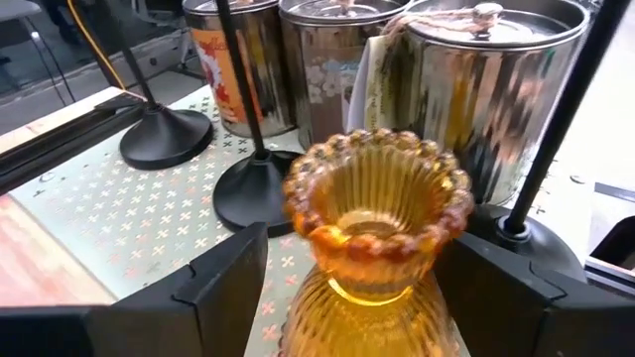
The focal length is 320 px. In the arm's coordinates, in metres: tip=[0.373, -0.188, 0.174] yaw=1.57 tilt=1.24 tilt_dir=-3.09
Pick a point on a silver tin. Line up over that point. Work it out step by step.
Silver tin: pixel (254, 15)
Where the gripper would land: (359, 235)
Offset right in the image ~ -0.049 m
Offset up in the image ~ 0.138 m
Image right, in the arm's axes = (cos(yaw), sin(yaw)) = (cos(1.57), sin(1.57)) = (0.001, 1.000)
Image up, in the arm's axes = (-sin(yaw), cos(yaw)) = (-1.000, 0.001)
Move = offset right * image right + offset up * image up = -0.049 * (0.001, 1.000) + 0.138 * (-1.000, 0.001) = (-0.138, -0.049) m
New position = tip + move = (0.373, -0.188) + (-0.138, -0.049) = (0.235, -0.237) m
Length of the move = sqrt((-0.138)**2 + (-0.049)**2) = 0.146 m
Lined up before moving (within 0.02 m)? 0.146 >= 0.02, so no
